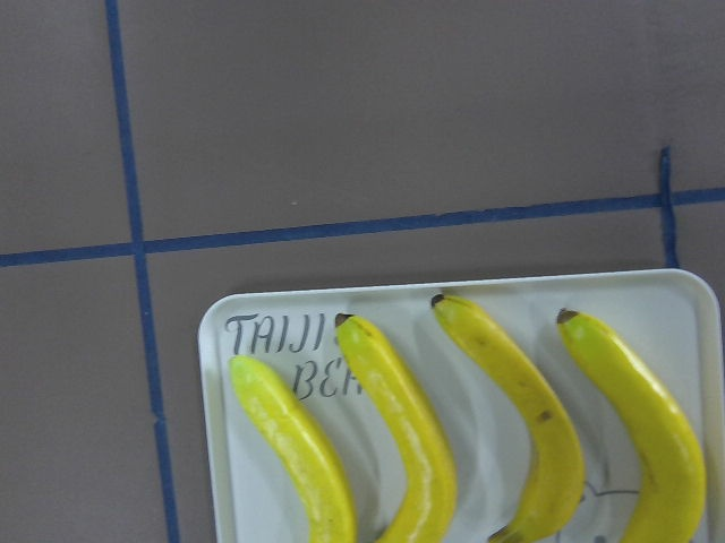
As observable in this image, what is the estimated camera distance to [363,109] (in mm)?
400

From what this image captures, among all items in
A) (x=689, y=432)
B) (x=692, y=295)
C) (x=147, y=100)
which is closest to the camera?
(x=689, y=432)

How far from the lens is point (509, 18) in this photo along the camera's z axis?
0.389m

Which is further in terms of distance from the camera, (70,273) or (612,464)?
(70,273)

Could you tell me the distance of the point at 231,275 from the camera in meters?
0.413

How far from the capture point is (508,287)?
0.394 metres

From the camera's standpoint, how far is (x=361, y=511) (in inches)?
16.12

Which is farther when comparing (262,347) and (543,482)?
(262,347)

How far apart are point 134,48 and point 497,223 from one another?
314mm

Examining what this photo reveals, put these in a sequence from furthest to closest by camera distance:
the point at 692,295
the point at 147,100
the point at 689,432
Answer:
the point at 147,100
the point at 692,295
the point at 689,432

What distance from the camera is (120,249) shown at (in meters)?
0.419

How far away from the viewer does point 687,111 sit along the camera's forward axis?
0.382 metres

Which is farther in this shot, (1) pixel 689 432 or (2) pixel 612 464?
(2) pixel 612 464

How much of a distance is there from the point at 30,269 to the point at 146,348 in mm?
116

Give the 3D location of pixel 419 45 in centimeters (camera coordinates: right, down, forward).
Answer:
(4.2, -17.2, 39.5)

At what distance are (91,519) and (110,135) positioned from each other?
312 mm

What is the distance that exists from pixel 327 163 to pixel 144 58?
16.7cm

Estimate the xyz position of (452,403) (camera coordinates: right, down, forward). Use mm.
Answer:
(68, 98, 401)

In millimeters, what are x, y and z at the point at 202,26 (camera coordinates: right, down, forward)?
(-124, -192, 407)

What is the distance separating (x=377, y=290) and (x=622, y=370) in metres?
0.178

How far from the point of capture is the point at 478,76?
0.392 m

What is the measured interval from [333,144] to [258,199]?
0.236 ft

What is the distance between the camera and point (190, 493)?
1.383 ft
